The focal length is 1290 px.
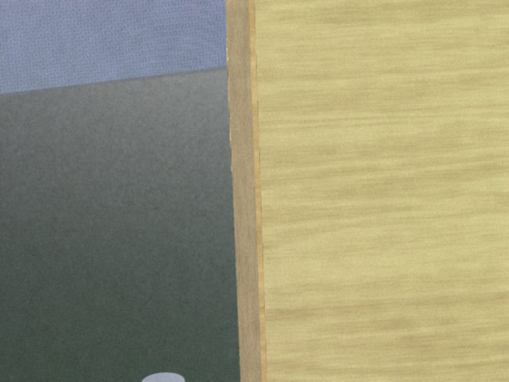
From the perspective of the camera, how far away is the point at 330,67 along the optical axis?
0.934 m

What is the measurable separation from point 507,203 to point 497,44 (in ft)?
0.404

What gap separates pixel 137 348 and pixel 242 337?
0.534 meters

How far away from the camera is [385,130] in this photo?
3.124ft

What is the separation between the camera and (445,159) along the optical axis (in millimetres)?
964

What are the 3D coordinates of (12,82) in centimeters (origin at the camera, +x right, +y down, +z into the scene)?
(-83.8, -37.6, 445.6)

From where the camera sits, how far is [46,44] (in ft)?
14.651

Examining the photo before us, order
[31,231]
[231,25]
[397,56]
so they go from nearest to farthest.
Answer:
[397,56] < [231,25] < [31,231]

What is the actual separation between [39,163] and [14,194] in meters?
0.048

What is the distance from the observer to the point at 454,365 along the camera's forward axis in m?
1.014

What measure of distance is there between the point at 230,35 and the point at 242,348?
293 millimetres

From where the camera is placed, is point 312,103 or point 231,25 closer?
point 312,103

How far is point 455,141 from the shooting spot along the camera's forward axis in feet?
3.151

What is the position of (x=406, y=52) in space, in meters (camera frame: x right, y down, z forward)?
(0.111, -0.100, 0.937)

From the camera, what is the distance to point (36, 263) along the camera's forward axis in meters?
1.594

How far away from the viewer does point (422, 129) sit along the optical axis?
955 mm

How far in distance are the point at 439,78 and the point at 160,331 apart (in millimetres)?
833

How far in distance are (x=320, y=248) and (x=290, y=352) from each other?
0.087 metres

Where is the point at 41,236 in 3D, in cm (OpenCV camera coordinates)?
(-26.2, 5.6, 158.8)

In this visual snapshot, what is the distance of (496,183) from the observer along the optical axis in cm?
97.3

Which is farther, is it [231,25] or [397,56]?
[231,25]

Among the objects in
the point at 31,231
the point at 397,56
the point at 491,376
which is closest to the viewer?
the point at 397,56
